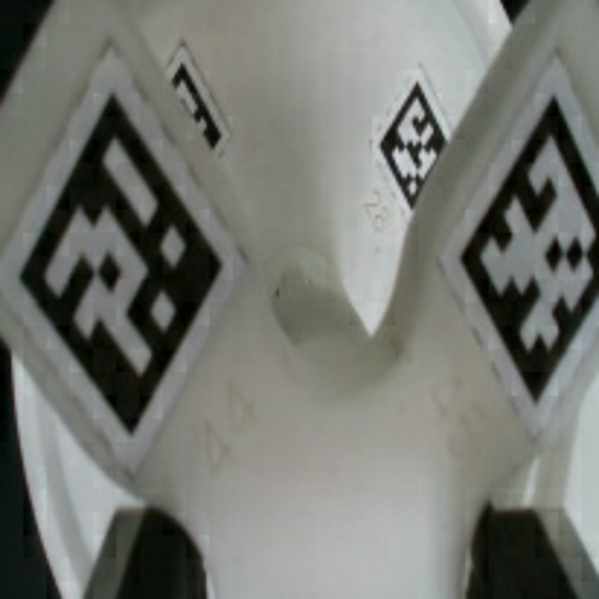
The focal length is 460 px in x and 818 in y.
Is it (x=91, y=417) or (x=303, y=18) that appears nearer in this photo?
(x=91, y=417)

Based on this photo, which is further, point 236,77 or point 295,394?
point 236,77

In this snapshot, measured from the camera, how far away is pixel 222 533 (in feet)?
0.228

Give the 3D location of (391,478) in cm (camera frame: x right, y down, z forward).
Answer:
(1.4, 1.5, 7.0)

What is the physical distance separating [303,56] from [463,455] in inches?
4.88

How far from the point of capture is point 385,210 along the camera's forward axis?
7.06 inches

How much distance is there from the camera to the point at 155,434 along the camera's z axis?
0.066 m

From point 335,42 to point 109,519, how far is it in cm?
13.7

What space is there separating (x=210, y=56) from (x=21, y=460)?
0.379ft

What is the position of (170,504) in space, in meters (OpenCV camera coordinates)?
(-0.019, 0.017, 0.068)

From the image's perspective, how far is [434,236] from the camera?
0.067m

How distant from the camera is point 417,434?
69 mm

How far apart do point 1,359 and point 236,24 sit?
0.116 meters

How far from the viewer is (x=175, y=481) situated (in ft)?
0.222

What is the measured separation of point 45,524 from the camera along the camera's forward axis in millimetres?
177

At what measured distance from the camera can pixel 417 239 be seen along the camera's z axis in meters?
0.072

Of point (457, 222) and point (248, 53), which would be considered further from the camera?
point (248, 53)

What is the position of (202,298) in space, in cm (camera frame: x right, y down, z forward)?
(-1.3, 0.0, 6.4)

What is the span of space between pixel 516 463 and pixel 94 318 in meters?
0.063

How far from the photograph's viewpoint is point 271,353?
66 millimetres

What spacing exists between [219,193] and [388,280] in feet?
0.420
